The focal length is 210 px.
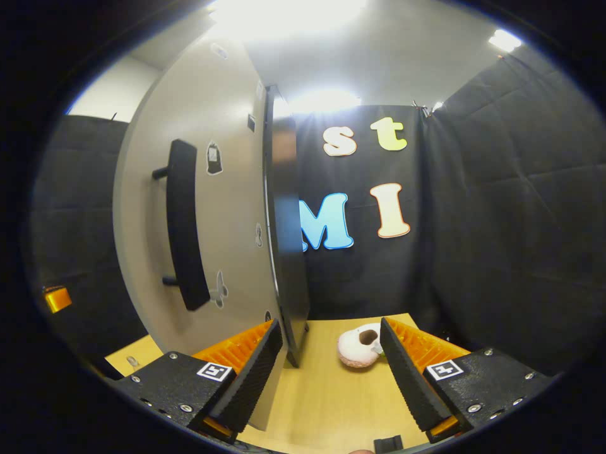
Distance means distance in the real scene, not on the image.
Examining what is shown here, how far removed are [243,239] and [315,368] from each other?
48.5 centimetres

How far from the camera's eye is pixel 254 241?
1.148ft

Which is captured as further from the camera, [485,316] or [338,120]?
[338,120]

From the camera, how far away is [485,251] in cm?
47.9

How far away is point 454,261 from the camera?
61.4 cm

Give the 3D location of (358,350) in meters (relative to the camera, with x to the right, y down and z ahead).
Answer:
(0.137, 0.376, 0.430)

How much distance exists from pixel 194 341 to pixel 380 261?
2.570ft

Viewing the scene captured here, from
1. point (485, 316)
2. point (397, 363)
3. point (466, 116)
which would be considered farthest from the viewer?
point (466, 116)

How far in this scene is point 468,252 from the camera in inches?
21.89

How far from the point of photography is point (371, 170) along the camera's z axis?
861mm

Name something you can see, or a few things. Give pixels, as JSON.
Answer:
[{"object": "door", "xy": [221, 209]}, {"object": "long black bar handle", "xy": [184, 223]}]

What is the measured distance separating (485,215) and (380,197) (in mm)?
458

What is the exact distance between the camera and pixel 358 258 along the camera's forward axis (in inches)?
32.18

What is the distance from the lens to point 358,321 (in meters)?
0.71

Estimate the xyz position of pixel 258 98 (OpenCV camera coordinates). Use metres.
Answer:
(-0.114, -0.330, 0.365)

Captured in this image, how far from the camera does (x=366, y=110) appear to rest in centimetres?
92.0

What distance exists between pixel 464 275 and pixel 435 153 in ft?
2.09
